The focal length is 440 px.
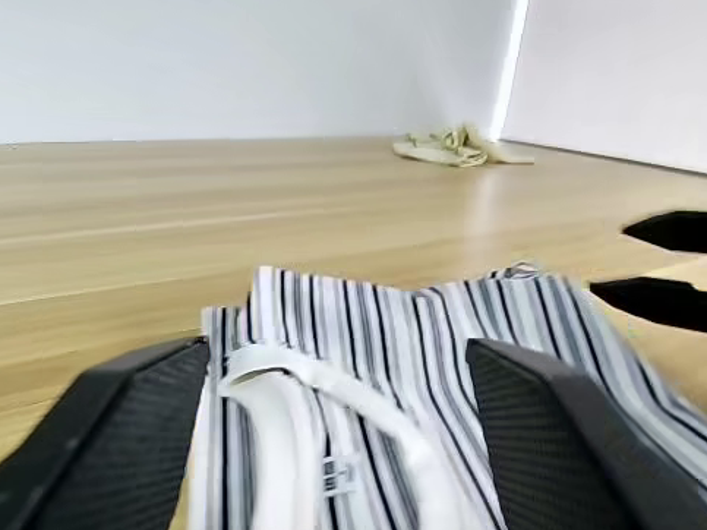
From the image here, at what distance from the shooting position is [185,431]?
85 millimetres

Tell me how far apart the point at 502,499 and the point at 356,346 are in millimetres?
160

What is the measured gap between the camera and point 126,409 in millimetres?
64

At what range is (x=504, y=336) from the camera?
261mm

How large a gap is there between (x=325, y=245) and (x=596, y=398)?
0.348 m

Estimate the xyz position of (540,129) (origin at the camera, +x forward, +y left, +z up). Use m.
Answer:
(1.038, -0.415, 0.299)

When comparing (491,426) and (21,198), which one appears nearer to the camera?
(491,426)

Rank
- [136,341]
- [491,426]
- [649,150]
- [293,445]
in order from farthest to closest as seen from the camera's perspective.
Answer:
1. [649,150]
2. [136,341]
3. [293,445]
4. [491,426]

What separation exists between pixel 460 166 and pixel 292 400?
0.648m

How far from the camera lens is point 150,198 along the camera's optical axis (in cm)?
46.2

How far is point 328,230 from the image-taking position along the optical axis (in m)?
0.443

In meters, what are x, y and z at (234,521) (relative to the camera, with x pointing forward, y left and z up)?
(0.150, 0.042, -0.092)

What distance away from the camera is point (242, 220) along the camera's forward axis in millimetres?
438

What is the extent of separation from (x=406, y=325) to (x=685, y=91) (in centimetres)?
88.4

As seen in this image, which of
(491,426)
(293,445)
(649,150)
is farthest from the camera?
(649,150)

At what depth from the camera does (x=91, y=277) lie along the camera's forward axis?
0.998ft

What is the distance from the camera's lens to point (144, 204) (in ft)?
1.466

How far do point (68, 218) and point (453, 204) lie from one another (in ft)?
1.383

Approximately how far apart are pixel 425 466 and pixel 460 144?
778mm

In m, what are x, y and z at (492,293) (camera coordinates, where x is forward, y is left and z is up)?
(0.281, -0.086, -0.018)

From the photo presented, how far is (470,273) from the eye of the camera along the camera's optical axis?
38.5 cm

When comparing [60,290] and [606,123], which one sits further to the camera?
[606,123]
